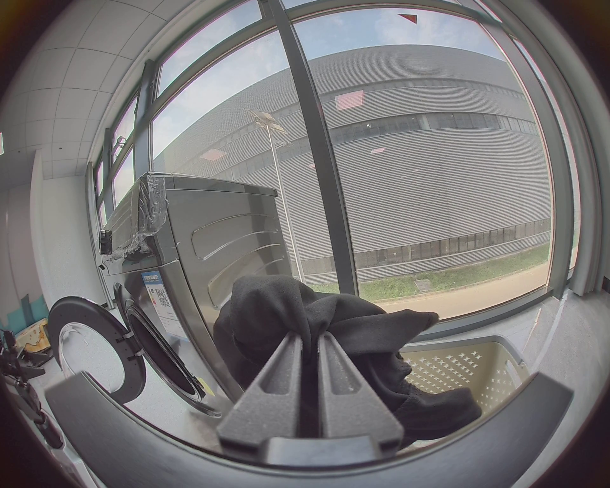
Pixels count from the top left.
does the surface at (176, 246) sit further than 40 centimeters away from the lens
Nope.
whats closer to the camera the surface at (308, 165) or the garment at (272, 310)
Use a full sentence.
The surface at (308, 165) and the garment at (272, 310) differ in depth, and the closer of them is the garment at (272, 310).
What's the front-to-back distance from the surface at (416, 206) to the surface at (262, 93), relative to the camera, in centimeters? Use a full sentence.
The distance from the camera to the surface at (262, 93) exceeds that to the surface at (416, 206) by 13.1 centimeters.
